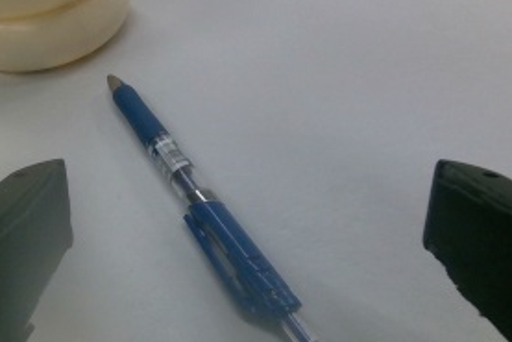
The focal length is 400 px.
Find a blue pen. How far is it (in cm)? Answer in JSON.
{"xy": [207, 213], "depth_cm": 14.0}
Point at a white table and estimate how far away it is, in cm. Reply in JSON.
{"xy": [394, 67], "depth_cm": 20.1}
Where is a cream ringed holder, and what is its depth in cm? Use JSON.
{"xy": [28, 4], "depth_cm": 18.5}
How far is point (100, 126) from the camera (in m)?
0.186
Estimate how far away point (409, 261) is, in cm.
13.4
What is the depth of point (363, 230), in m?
0.143
